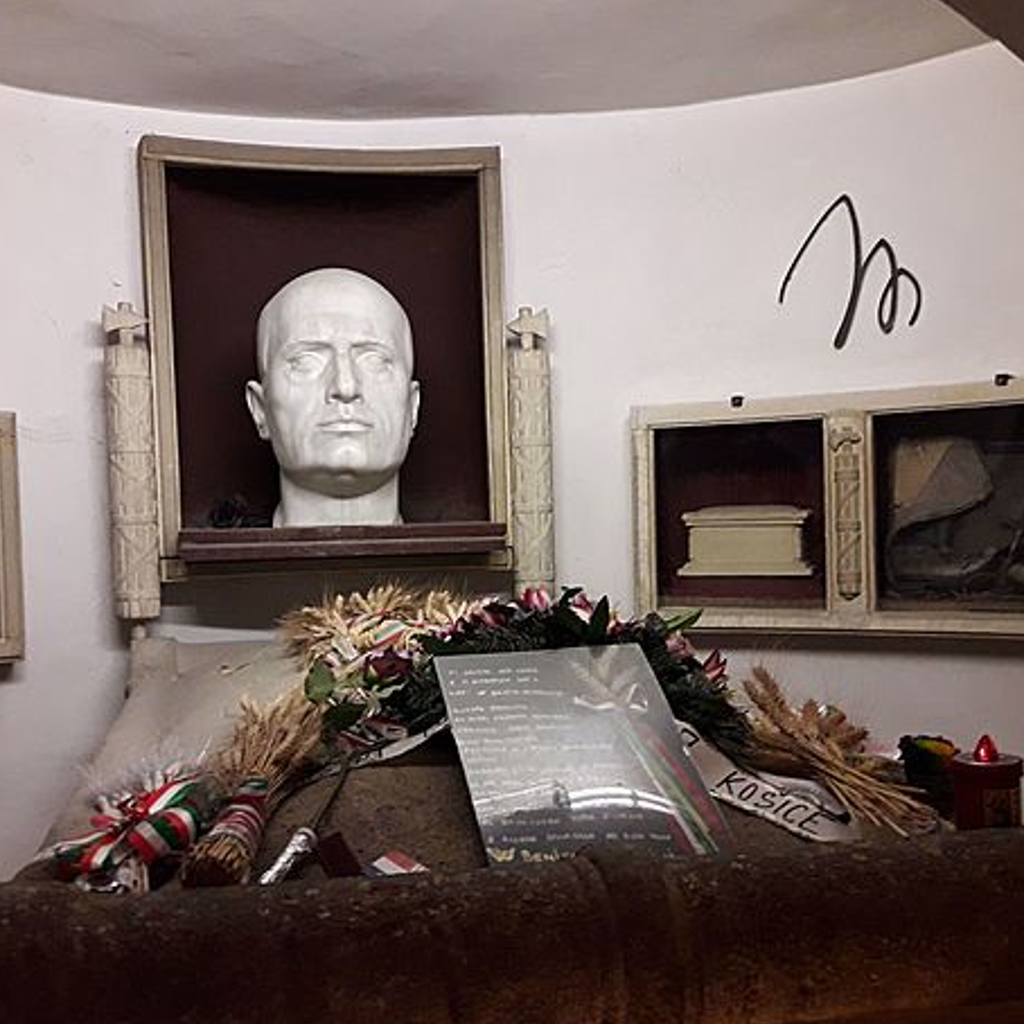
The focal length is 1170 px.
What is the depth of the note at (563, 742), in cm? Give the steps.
Opposite edges: (437, 658), (723, 847)
True span ≈ 30.6 cm
Span in the image = √((723 − 437)² + (847 − 658)²) = 343 px
Distance = focal length × true span / span in the image = 1170 × 30.6 / 343 = 104.4 cm
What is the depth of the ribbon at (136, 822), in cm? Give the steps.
Opposite edges: (45, 856), (208, 787)
True span ≈ 16.5 cm
Span in the image = √((208 − 45)² + (856 − 787)²) = 177 px
Distance = focal length × true span / span in the image = 1170 × 16.5 / 177 = 109.1 cm
